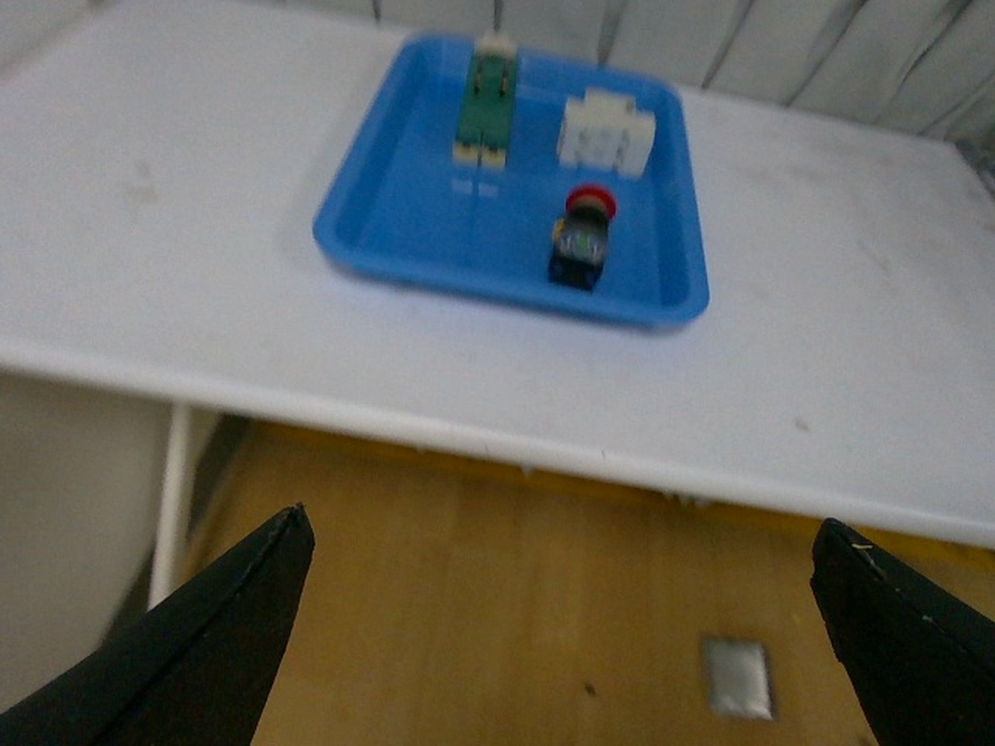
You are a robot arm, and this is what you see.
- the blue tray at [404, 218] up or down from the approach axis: down
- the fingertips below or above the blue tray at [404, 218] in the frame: below
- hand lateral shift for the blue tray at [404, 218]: 8 cm to the left
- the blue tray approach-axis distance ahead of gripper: 38 cm
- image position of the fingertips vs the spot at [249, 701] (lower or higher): higher
